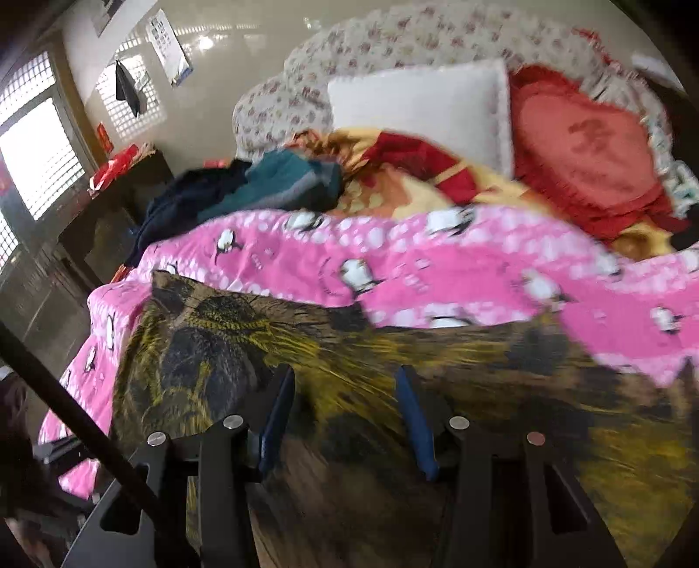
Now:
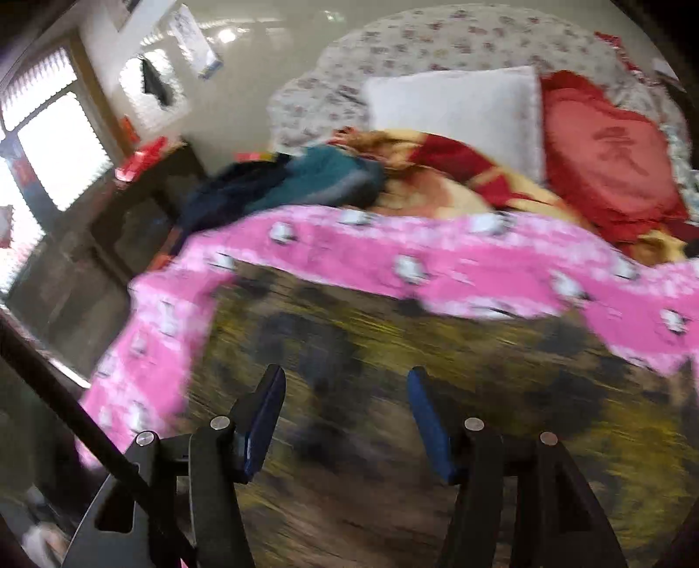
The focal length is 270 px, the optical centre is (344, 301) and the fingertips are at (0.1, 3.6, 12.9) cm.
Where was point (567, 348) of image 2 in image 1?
[542, 362]
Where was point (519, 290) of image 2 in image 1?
[483, 294]
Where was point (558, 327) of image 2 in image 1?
[530, 336]
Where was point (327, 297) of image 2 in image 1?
[247, 310]
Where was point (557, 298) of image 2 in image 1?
[529, 301]
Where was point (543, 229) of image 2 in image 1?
[512, 224]
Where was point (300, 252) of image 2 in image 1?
[242, 260]
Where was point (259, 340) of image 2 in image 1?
[174, 358]
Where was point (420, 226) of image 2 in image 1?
[372, 226]
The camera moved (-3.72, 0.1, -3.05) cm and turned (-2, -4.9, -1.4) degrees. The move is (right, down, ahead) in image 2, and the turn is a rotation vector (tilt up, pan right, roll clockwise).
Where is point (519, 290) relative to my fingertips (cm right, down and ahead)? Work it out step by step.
In image 1: (483, 294)
Lens distortion: too large to triangulate
Estimated depth ~ 21.6 cm
Right of the camera ~ 16.6 cm
Down from the camera ~ -1.0 cm
From the fingertips = (right, down, depth) - fingertips = (16.6, -1.0, 21.6) - (0.1, 3.6, 12.9) = (16.5, -4.6, 8.7) cm
If I closed now, would that point be between the fingertips? no
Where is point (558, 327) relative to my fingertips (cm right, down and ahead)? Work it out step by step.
In image 1: (530, 336)
Lens distortion: too large to triangulate
Estimated depth ~ 16.1 cm
Right of the camera ~ 16.7 cm
Down from the camera ~ 2.1 cm
From the fingertips = (right, down, depth) - fingertips = (16.7, 2.1, 16.1) - (0.1, 3.6, 12.9) = (16.6, -1.5, 3.2) cm
If I closed now, would that point be between the fingertips? no
